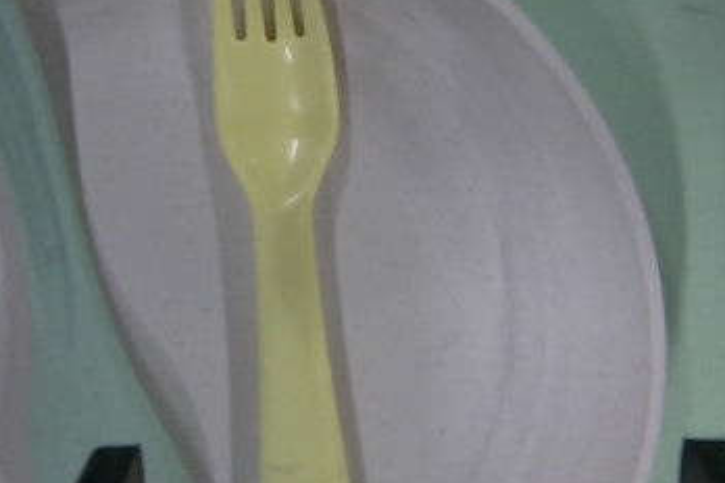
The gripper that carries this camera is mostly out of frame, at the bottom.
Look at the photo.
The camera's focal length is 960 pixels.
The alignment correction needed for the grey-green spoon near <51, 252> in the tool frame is 2.9 inches to the left and 1.0 inches up.
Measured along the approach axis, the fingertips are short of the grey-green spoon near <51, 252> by 2.0 inches.
